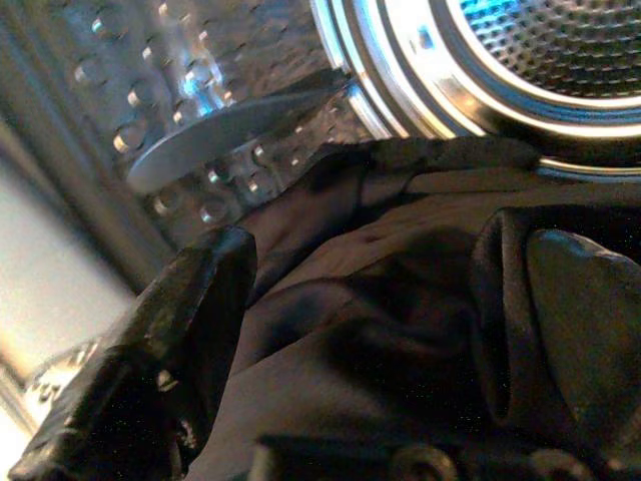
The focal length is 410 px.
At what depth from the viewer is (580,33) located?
39.3 centimetres

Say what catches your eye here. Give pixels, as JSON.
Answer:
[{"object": "dark garment", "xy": [372, 300]}]

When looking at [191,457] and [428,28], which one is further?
[428,28]

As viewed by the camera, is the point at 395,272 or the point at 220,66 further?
the point at 220,66

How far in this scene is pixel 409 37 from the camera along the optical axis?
0.466m

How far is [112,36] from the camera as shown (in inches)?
11.74

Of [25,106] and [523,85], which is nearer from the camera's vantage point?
[25,106]

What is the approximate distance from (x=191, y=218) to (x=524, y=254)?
0.948ft

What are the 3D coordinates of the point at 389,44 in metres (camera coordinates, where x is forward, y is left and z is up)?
(0.474, -0.079, 0.224)

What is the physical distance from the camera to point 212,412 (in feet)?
0.238

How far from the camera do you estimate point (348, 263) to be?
0.187 meters

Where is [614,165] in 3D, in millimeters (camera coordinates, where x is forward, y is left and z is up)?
(388, -281, 67)

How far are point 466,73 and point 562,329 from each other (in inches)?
17.56

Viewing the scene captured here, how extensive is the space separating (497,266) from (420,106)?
16.56 inches

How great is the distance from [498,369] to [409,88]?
44.1 centimetres

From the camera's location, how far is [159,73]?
32.9 centimetres

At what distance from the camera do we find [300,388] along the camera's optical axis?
0.100 meters

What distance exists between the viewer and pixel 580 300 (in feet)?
0.251
